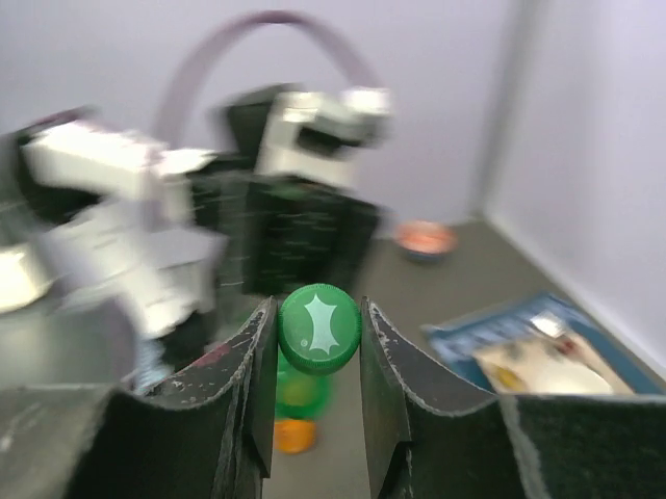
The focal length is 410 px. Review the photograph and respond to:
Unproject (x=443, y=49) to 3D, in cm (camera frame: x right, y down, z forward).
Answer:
(22.4, -41.1, 81.7)

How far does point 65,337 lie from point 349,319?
812 mm

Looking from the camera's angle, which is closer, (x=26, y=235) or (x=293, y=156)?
(x=293, y=156)

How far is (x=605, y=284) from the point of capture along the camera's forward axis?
0.782 m

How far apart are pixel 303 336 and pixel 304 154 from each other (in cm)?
17.2

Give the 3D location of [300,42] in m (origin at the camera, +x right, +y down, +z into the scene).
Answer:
(-0.058, -0.373, 0.717)

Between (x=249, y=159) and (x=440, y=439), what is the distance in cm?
31.5

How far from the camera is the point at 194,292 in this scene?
32.99 inches

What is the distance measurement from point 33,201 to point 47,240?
398 mm

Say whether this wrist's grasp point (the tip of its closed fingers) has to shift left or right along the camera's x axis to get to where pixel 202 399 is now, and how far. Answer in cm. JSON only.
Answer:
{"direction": "left", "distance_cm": 1.8}

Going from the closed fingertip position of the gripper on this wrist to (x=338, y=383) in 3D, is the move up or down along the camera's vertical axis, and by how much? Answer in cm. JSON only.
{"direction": "down", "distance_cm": 19.6}

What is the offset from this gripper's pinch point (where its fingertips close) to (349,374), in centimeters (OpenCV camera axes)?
(3.1, 18.5, 53.8)

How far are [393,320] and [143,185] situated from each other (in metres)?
0.524

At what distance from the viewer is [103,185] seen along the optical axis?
1.363ft

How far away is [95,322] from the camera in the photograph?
78.0 centimetres

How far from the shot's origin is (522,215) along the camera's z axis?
3.131 feet

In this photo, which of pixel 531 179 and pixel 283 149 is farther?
pixel 531 179

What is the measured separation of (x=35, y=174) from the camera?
0.427 m

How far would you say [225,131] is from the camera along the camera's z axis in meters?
0.340

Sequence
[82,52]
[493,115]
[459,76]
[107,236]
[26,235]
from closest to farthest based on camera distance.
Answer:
[107,236] < [82,52] < [26,235] < [459,76] < [493,115]

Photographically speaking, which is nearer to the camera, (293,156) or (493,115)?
(293,156)

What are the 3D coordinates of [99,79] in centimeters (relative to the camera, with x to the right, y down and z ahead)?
(-37.5, -27.8, 64.7)

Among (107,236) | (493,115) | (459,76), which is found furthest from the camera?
(493,115)

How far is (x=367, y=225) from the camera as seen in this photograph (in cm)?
27.9

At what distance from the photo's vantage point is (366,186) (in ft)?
3.114

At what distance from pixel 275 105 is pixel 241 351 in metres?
0.256

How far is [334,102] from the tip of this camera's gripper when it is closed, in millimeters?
148
